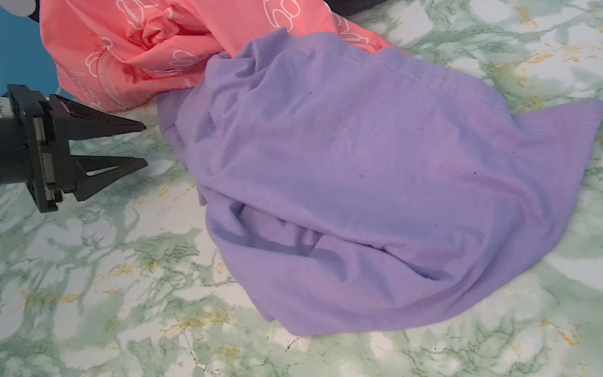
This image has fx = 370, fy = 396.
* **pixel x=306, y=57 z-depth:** 40.1 centimeters
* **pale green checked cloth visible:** no
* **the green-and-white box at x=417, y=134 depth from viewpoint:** not found
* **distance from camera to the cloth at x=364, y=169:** 34.1 centimeters
